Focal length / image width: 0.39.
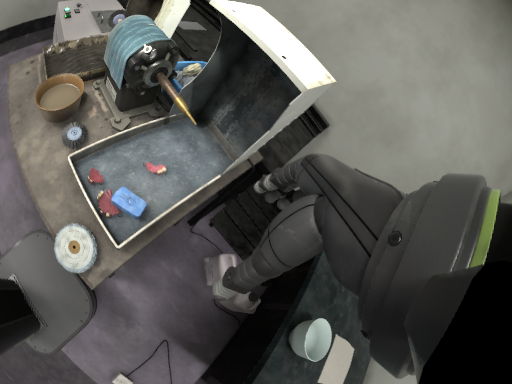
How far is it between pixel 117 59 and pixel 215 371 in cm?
136.9

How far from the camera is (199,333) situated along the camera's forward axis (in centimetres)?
91.1

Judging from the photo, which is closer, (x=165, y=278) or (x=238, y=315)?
(x=165, y=278)

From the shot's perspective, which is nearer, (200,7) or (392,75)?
(392,75)

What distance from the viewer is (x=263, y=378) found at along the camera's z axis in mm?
334

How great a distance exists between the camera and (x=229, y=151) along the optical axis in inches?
20.44

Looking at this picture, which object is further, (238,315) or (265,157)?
(238,315)

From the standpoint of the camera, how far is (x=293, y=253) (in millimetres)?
79

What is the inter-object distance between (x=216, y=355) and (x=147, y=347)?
0.423 metres

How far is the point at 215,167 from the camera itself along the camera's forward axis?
480mm

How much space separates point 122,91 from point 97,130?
0.325 ft

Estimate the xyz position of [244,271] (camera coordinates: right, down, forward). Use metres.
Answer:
(-0.006, 0.042, 0.098)

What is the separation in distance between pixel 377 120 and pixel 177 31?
3.797ft

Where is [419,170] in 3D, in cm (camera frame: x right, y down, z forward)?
(100.3, -13.2, 91.5)

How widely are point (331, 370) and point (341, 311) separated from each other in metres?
0.241

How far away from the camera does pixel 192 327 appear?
907 mm

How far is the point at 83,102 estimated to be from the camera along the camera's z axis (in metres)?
0.299

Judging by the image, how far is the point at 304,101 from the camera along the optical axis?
25.4 cm

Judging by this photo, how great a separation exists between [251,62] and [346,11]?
0.954 m

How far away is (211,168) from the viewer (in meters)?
0.471

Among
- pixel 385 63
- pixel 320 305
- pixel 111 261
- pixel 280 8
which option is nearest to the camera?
pixel 111 261

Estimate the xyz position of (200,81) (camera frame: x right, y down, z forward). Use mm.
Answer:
(-120, -239, 369)

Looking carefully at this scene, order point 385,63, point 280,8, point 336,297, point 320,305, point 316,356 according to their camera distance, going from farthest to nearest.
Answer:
point 280,8, point 385,63, point 336,297, point 320,305, point 316,356
